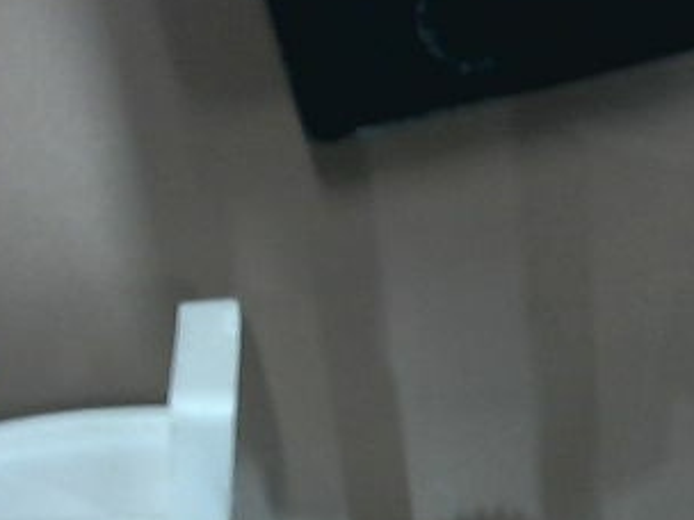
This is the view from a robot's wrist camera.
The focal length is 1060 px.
<question>Check: the point at (229, 386) nearer than 20 cm to camera?</question>
<answer>Yep.</answer>
<question>Depth of the point at (311, 224) from the viewer? Tell me briefly.</question>
<answer>Approximately 13.7 cm.</answer>
<question>If I drew a straight line from the point at (138, 518) to the point at (311, 224), how long would it be? Tell me briefly.</question>
<answer>They're about 4.2 cm apart.</answer>
<question>What distance separates the point at (122, 441) from the camera? Tell me briefly.</question>
<answer>Somewhere near 13.7 cm.</answer>
<question>depth from camera for the point at (138, 518)
Tell me briefly.</question>
<answer>Close to 12.4 cm.</answer>
<question>Depth of the point at (261, 347) from the viewer? Tell me briefly.</question>
<answer>That's 14.2 cm.</answer>
